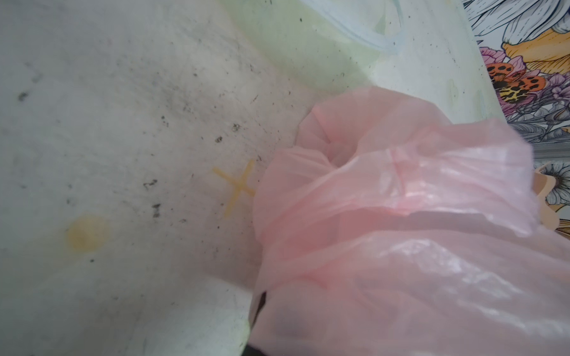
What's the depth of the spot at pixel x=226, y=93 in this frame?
Its depth is about 11.1 centimetres.

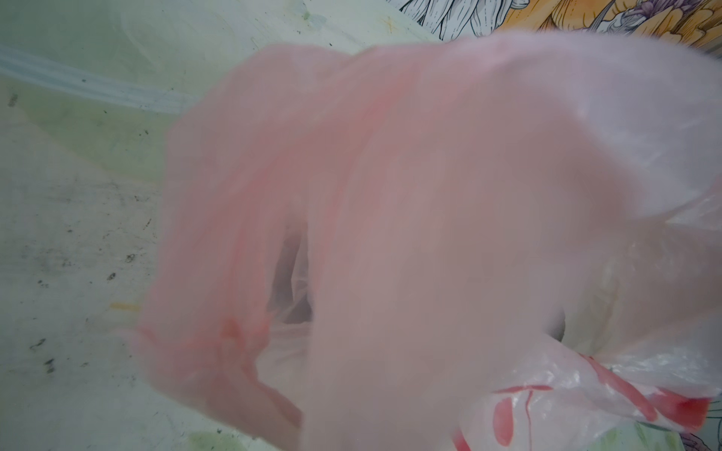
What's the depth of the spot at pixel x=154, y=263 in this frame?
Its depth is about 15.1 centimetres.

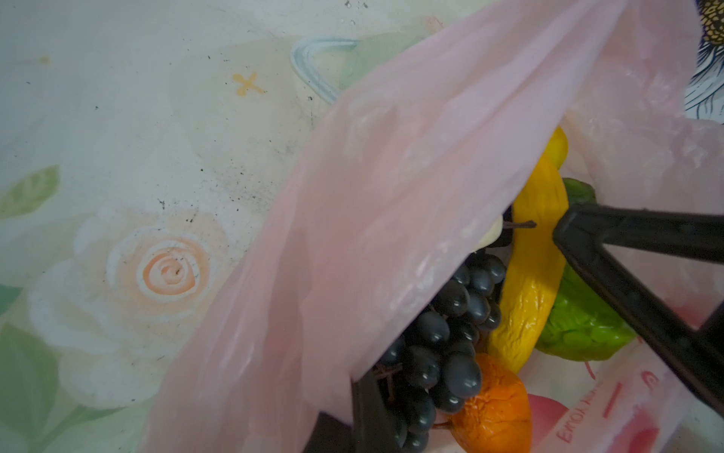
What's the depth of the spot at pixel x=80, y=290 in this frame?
Its depth is about 13.2 centimetres.

